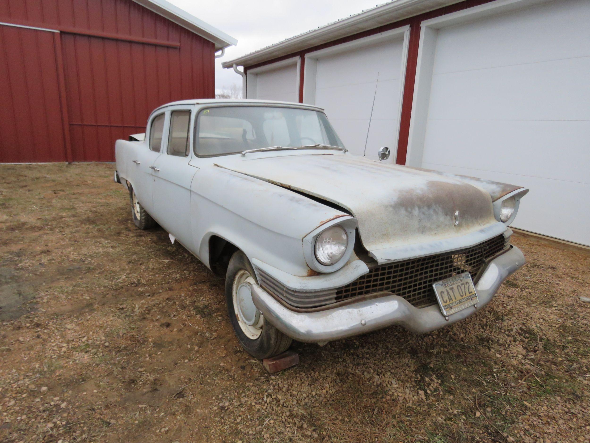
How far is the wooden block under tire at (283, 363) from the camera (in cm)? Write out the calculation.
Edges: (264, 367), (298, 355)
Actual size ~ 21.0 cm
Size in pixels = sqrt((298 - 264)**2 + (367 - 355)**2) = 36 px
Focal length ~ 360 px
Distance from the camera = focal length * actual size / size in pixels = 360 * 21.0 / 36 = 210.0 cm
